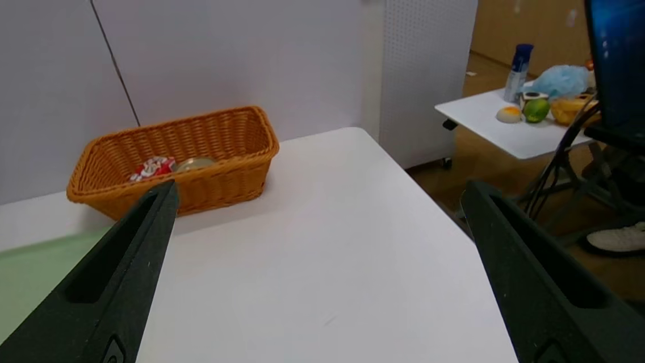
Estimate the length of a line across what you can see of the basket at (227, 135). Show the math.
True size ≈ 28.8 cm
Edges: (67, 190), (278, 147)
Apparent size = √((278 − 67)² + (190 − 147)²) = 215 px
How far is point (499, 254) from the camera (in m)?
0.10
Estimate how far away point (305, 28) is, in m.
0.61
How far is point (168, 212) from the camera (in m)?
0.12
